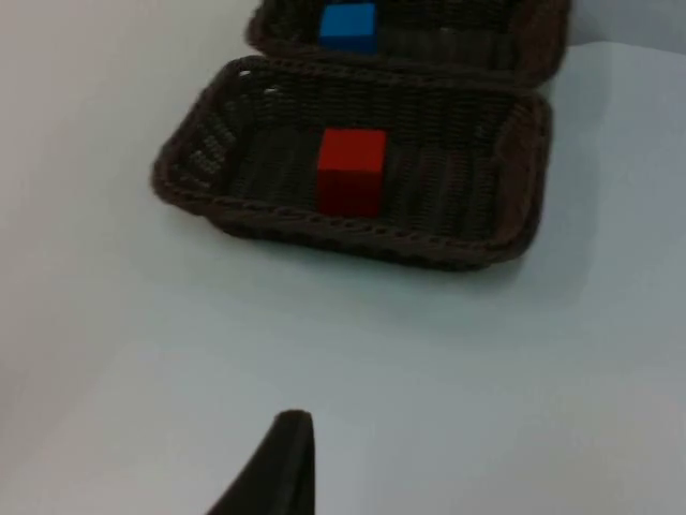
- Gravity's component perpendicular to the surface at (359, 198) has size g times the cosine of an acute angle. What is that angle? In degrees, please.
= 88
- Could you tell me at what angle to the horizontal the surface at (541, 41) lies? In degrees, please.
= 63
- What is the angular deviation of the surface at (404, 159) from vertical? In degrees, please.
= 89
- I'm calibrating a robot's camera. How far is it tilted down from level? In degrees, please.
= 48
